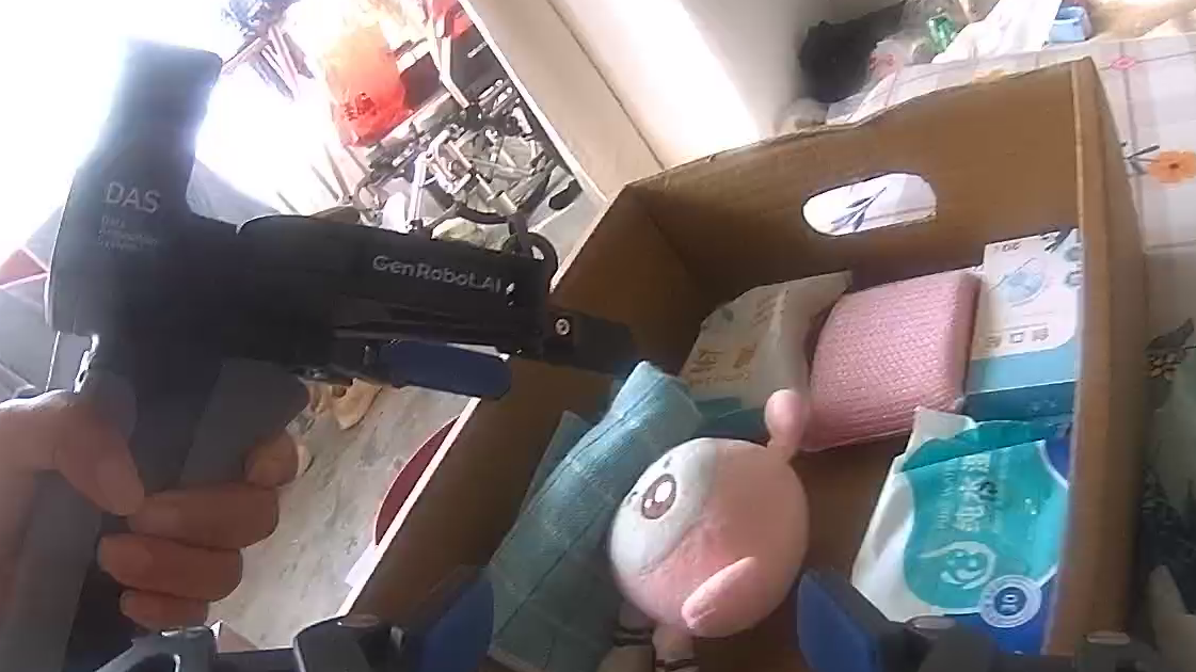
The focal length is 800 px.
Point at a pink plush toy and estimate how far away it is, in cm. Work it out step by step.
Location: (711, 533)
Edge pixels: (624, 501), (782, 600)
Size in the image = sqrt((782 - 624)**2 + (600 - 501)**2) = 186 px
True size ~ 7.7 cm
Depth = focal length * true size / size in the image = 800 * 7.7 / 186 = 33.1 cm
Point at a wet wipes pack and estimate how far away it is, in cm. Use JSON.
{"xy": [965, 528], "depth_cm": 28.1}
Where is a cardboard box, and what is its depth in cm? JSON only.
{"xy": [1024, 153], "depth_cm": 36.2}
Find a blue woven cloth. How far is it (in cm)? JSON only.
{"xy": [556, 595], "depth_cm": 35.2}
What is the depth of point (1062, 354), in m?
0.331
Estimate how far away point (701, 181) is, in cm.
46.7
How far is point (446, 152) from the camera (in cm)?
184.3
